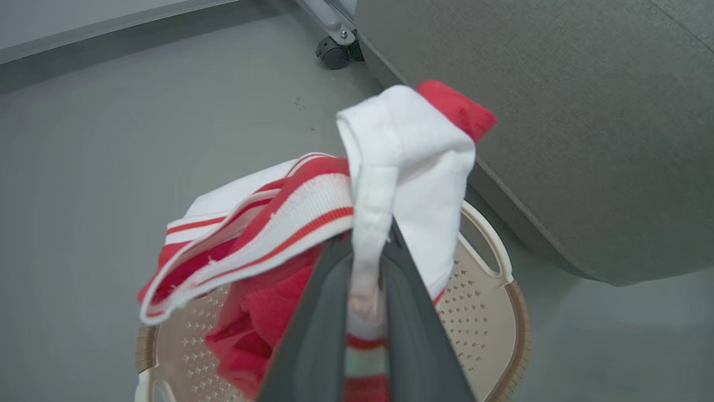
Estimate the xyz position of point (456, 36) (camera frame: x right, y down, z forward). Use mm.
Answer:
(118, -213, 323)

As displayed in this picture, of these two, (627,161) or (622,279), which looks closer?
(627,161)

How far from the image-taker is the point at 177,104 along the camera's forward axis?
500mm

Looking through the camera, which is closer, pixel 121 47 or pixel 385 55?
pixel 385 55

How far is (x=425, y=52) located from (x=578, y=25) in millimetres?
180

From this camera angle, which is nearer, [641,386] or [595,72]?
[595,72]

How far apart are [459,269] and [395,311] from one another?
28.0 centimetres

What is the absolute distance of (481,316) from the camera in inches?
11.75

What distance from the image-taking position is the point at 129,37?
543mm

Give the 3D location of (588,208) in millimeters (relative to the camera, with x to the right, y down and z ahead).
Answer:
(249, -5, 288)

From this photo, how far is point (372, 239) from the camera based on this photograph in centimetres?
8.4

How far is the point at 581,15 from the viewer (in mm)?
230

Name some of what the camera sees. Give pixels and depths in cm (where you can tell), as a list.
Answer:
- clothing [409, 162]
- caster [333, 57]: 56.5 cm
- basket [516, 317]: 25.8 cm

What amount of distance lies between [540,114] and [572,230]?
5.53 inches

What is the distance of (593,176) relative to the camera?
27.1 cm

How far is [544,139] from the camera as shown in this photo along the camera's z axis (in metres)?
0.293

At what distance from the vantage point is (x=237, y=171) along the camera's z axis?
46.6 centimetres

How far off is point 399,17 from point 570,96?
0.252m
